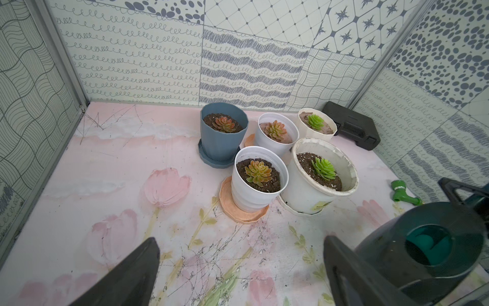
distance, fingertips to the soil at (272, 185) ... 31.5cm
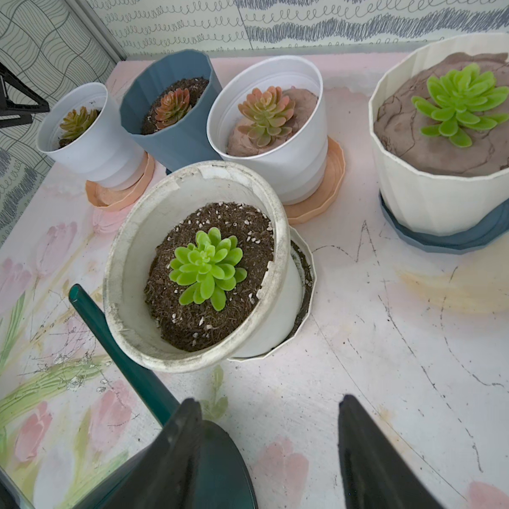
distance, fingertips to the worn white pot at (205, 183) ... 21.3cm
